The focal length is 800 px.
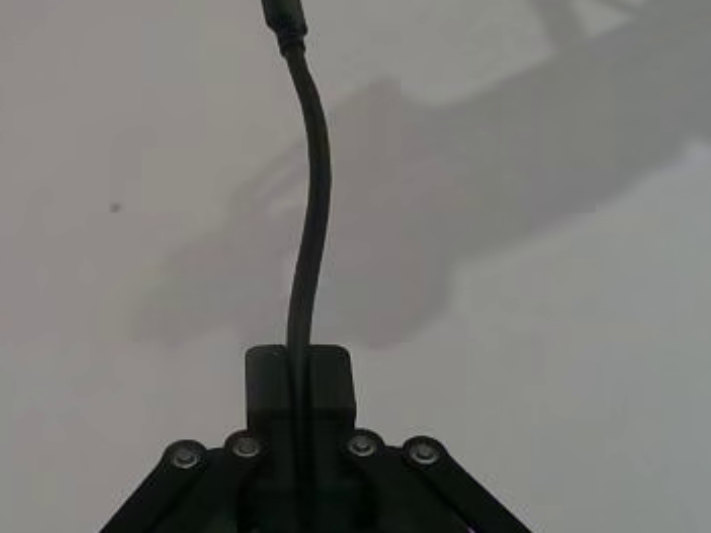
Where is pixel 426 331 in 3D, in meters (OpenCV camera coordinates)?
(0.023, 0.022, 0.268)

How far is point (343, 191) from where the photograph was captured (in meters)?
0.314

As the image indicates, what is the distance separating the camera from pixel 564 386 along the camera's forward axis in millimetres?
243

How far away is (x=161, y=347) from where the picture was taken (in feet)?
1.042

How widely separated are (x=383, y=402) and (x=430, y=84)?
0.130m

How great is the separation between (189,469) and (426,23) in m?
0.243

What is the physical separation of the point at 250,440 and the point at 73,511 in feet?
0.610

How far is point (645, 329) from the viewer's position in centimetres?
24.2

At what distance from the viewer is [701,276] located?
0.243 metres

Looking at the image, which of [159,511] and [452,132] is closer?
[159,511]

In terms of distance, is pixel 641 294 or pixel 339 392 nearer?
pixel 339 392

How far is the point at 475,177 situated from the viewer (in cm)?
28.8

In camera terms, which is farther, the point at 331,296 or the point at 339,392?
the point at 331,296

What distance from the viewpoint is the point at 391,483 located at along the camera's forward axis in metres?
0.145

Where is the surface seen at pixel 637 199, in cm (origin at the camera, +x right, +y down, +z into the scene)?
(8.7, -2.0, 26.0)

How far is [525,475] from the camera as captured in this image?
0.236 meters

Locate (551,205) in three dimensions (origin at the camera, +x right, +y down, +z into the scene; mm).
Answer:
(63, -19, 270)

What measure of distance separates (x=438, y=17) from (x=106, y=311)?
18.6 cm

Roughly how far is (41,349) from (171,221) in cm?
8.2

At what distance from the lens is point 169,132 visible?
0.375m

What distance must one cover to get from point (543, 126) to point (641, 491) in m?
0.126
